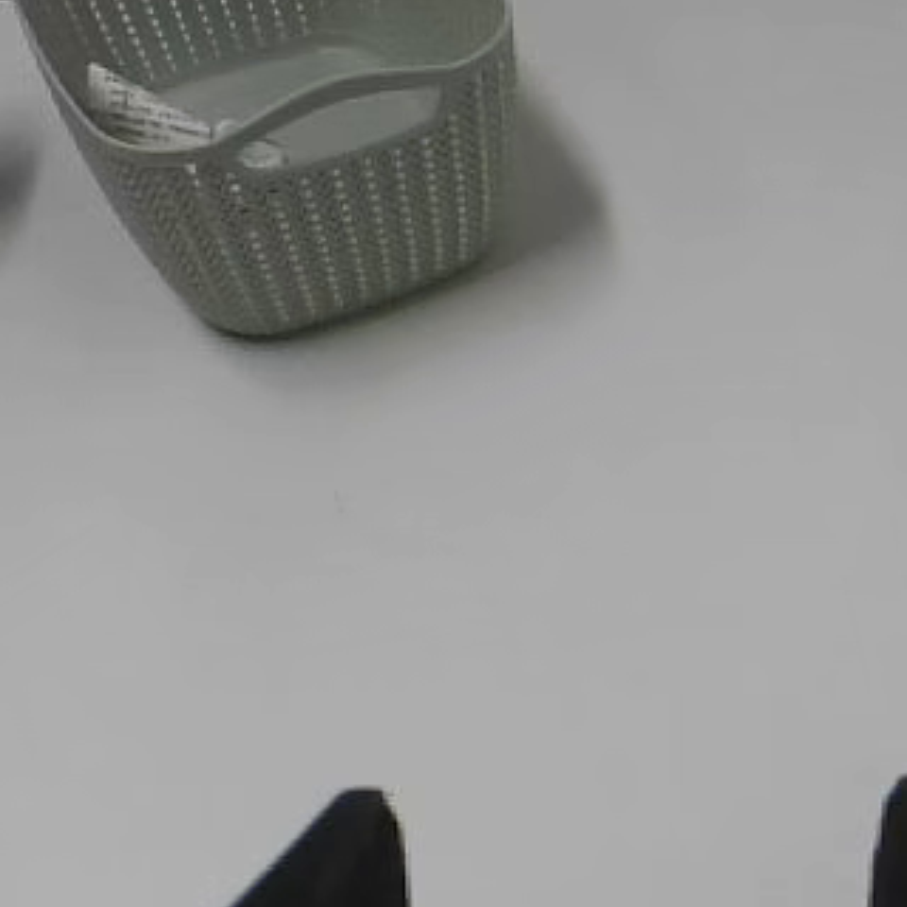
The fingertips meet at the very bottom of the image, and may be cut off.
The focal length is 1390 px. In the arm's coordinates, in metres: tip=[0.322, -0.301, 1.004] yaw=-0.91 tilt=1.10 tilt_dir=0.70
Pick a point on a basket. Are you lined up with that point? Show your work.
Basket: at (415, 174)
Spot straight below the gripper: below the image
Error right in the image ≈ -0.081 m
Error up in the image ≈ 0.344 m
Image right, in the arm's axes = (cos(yaw), sin(yaw)) = (cos(-0.91), sin(-0.91)) = (0.614, -0.790)
Image up, in the arm's axes = (-sin(yaw), cos(yaw)) = (0.790, 0.614)
Move = error right · image right + error up · image up = -0.081 · (0.614, -0.790) + 0.344 · (0.790, 0.614) = (0.222, 0.275) m
New position = tip + move = (0.322, -0.301) + (0.222, 0.275) = (0.544, -0.026) m
Length of the move = √(0.222² + 0.275²) = 0.353 m
Lined up (within 0.02 m)? 0.353 ≥ 0.02, so no
